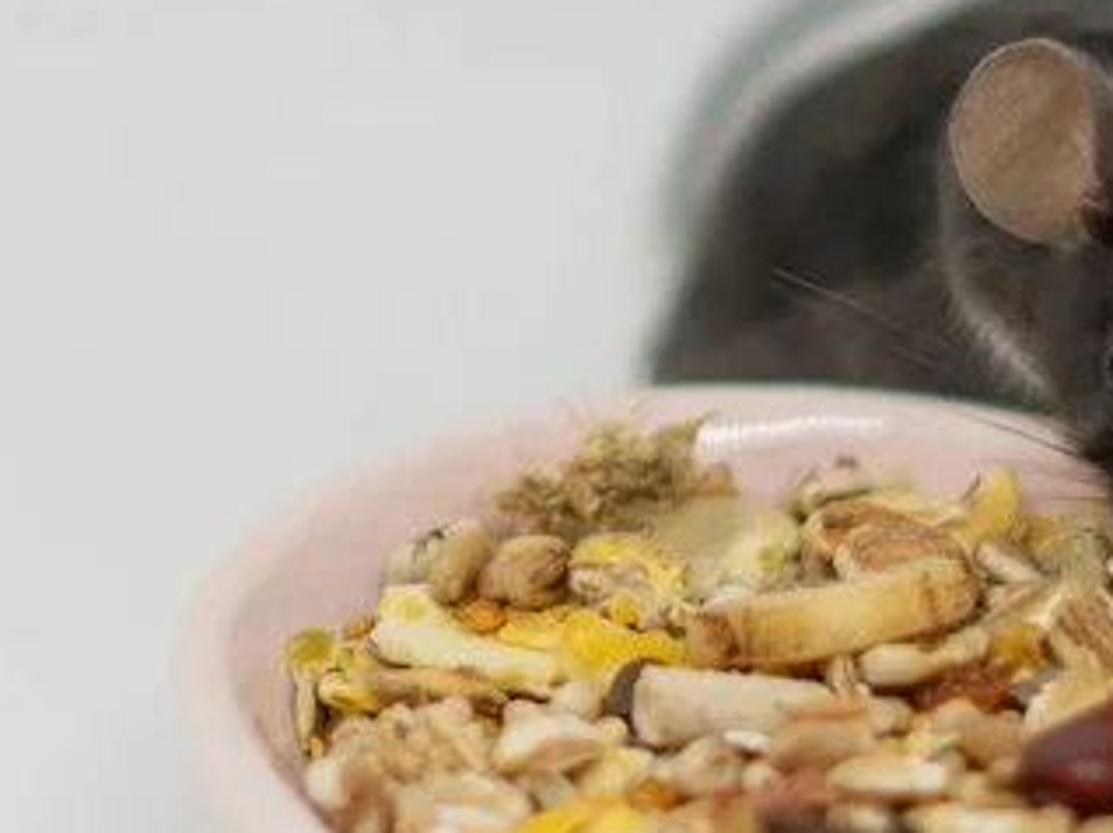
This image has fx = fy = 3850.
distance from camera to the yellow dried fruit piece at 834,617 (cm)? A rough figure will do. Somewhere near 25 cm.
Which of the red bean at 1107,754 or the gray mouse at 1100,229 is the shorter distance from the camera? The red bean is in front.
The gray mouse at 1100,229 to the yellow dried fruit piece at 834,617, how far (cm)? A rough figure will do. About 4 cm, straight-line.
